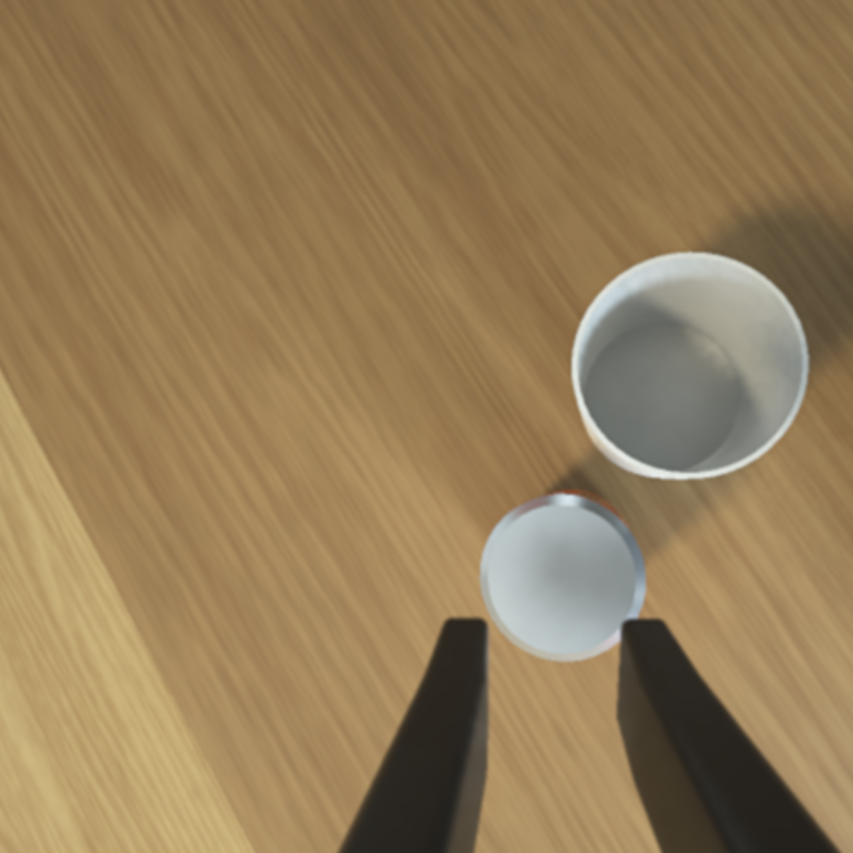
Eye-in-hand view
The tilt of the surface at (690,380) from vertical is 90°.
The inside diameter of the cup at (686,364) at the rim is 9 centimetres.
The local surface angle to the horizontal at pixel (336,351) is 0°.
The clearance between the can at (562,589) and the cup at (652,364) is 2 centimetres.
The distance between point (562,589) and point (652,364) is 16 centimetres.
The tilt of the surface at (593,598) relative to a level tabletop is 0°.
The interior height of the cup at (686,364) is 11 centimetres.
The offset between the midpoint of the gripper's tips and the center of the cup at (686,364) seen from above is 9 centimetres.
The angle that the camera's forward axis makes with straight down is 15°.
